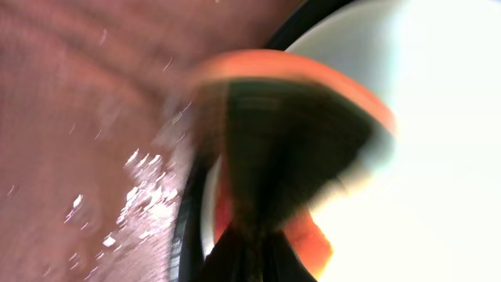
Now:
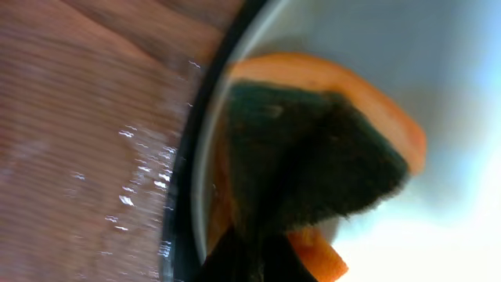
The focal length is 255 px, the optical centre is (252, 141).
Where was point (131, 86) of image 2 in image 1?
[133, 121]
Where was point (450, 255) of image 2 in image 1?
[384, 250]
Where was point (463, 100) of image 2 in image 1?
[386, 135]
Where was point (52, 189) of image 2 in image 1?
[50, 211]
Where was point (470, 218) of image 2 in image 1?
[395, 221]
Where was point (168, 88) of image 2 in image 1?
[165, 123]
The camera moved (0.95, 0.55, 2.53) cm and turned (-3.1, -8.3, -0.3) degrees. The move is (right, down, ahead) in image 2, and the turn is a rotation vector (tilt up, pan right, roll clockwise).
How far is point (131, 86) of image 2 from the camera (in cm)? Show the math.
Match in image 1: (133, 121)
Lens distortion: small
Corrected for the turn = (133, 121) rotated by (3.1, 8.3, 0.3) degrees = (175, 108)
Disparity in x = 175 − 131 = 44 px
Pixels from centre = 175 − 252 = -77 px
Depth = (focal length × move right − pixels from centre × move ahead) / disparity = (255 × 0.95 − (-77) × 2.53) / 44 = (242.25 − (-194.81)) / 44 = 437.06 / 44 = 9.9 cm
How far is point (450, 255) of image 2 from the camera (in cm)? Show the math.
Match in image 1: (384, 250)
Lens distortion: small
Corrected for the turn = (384, 250) rotated by (3.1, 8.3, 0.3) degrees = (431, 244)
Disparity in x = 431 − 450 = -19 px
Pixels from centre = 431 − 252 = 179 px
Depth = (focal length × move right − pixels from centre × move ahead) / disparity = (255 × 0.95 − 179 × 2.53) / (-19) = (242.25 − 452.87) / (-19) = -210.62 / (-19) = 11.1 cm
